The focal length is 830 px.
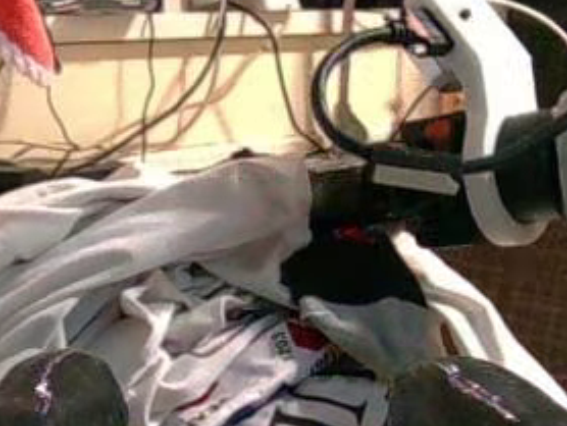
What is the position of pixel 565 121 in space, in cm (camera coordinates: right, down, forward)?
(10.7, -3.4, 34.0)

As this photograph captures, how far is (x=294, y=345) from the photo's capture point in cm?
34.3

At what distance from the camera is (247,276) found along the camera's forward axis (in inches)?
14.14

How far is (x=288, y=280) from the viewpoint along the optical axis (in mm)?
361

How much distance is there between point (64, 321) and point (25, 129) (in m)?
0.71

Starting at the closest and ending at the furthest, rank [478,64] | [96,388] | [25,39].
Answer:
[96,388]
[478,64]
[25,39]

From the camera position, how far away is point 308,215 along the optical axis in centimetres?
37.9

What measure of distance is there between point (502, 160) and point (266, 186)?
3.90 inches

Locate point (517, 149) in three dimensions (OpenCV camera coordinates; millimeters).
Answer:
(91, -24, 344)

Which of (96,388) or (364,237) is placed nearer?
(96,388)

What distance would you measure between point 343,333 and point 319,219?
0.06 m

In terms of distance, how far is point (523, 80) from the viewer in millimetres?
372

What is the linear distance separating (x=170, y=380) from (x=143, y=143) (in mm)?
813

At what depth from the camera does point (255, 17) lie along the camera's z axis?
44.55 inches

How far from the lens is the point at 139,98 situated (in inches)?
43.16

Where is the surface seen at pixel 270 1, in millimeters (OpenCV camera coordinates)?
(-20, -271, 1119)

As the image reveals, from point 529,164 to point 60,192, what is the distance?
0.20 meters

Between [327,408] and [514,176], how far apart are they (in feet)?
0.39

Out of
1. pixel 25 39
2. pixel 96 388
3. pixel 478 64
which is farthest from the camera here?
pixel 25 39

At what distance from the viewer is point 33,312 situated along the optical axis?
1.092 ft

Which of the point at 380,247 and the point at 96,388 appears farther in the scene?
the point at 380,247

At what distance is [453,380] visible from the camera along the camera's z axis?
9.0 centimetres
